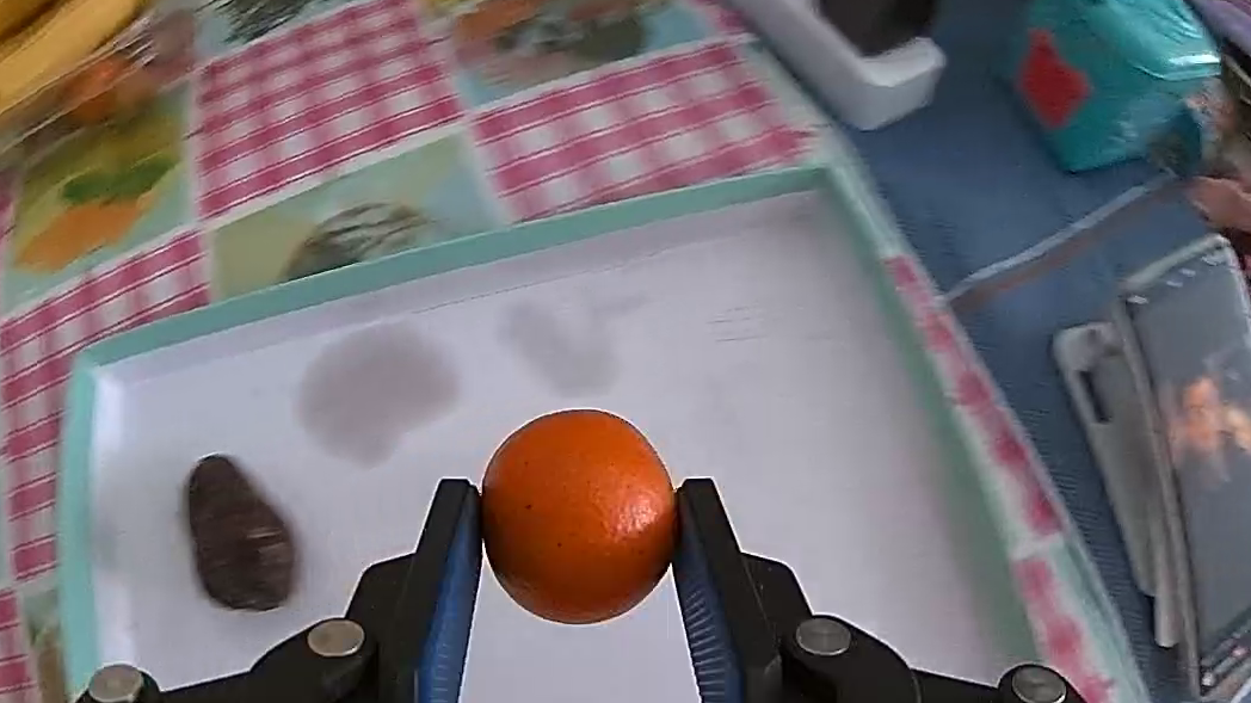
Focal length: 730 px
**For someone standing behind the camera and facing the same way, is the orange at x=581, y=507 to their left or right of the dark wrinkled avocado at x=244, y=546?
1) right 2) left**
1)

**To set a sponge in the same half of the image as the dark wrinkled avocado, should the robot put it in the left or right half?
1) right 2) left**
2)

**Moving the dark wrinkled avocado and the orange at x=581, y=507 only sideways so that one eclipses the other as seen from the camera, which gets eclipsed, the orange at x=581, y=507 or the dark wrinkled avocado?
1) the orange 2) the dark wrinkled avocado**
2)

